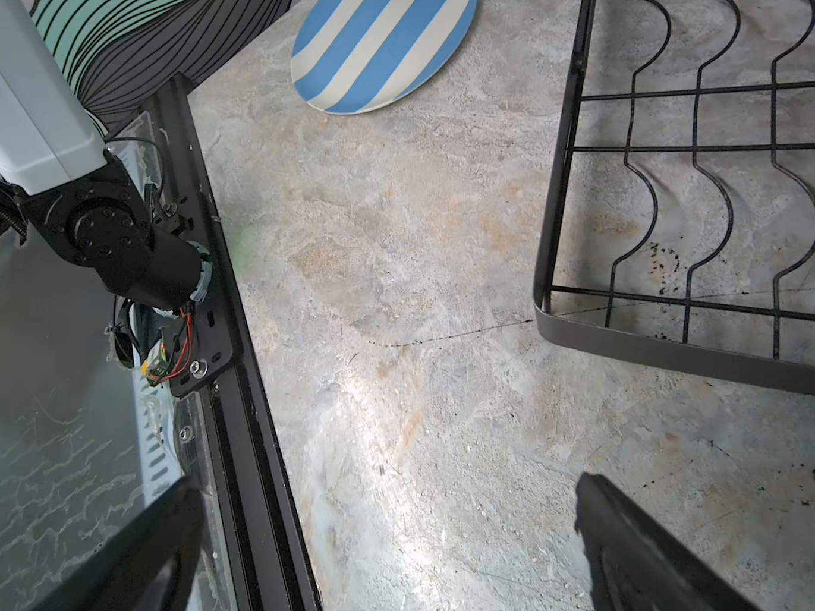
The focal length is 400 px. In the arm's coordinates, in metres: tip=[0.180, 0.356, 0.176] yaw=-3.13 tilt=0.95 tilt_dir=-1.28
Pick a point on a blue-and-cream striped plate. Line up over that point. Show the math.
Blue-and-cream striped plate: pixel (384, 27)
Where the gripper would land: (486, 483)
Offset right in the picture: about -0.062 m
Offset up in the picture: about 0.389 m
Picture right, in the arm's axes = (cos(yaw), sin(yaw)) = (cos(-3.13), sin(-3.13)) = (-1.000, -0.012)
Picture up, in the arm's axes = (-sin(yaw), cos(yaw)) = (0.012, -1.000)
Move = offset right * picture right + offset up * picture up = -0.062 * (-1.000, -0.012) + 0.389 * (0.012, -1.000) = (0.067, -0.388) m
Goal = tip + move = (0.180, 0.356) + (0.067, -0.388) = (0.247, -0.032) m
Distance to move = sqrt(0.067^2 + (-0.388)^2) = 0.394 m
Lined up before moving (within 0.02 m)? 0.394 >= 0.02, so no
